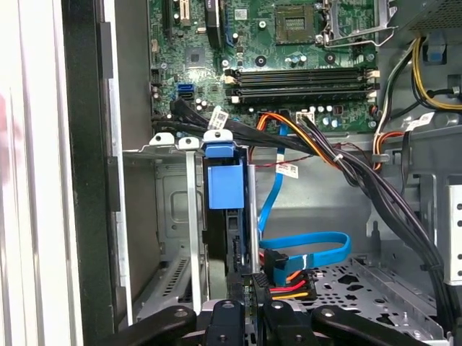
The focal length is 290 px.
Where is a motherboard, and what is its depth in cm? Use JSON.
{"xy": [250, 58], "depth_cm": 31.3}
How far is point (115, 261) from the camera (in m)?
0.167
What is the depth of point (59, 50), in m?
0.333
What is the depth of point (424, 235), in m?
0.209
